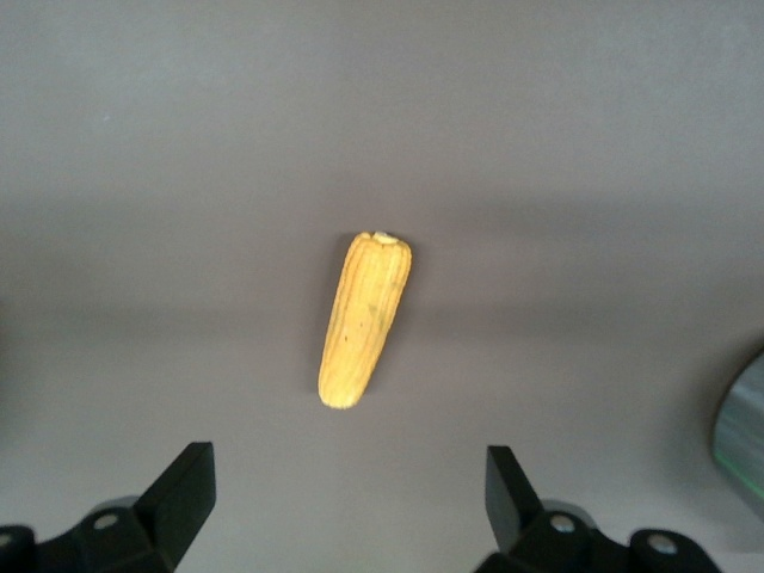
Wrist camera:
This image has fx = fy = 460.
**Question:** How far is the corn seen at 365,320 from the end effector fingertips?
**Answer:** 8.0 inches.

